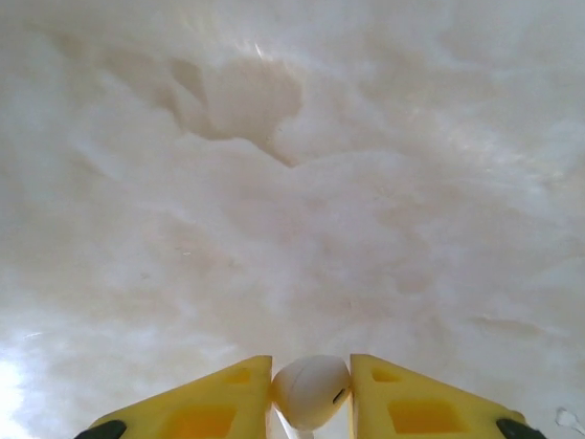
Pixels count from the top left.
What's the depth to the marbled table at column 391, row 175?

As far as I can tell, the marbled table is 12.4 cm from the camera.

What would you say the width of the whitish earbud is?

The physical width of the whitish earbud comes out to 1.4 cm.

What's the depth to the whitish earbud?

In this image, the depth of the whitish earbud is roughly 8.1 cm.

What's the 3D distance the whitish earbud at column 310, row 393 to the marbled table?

The whitish earbud and the marbled table sit about 6.8 cm from each other.

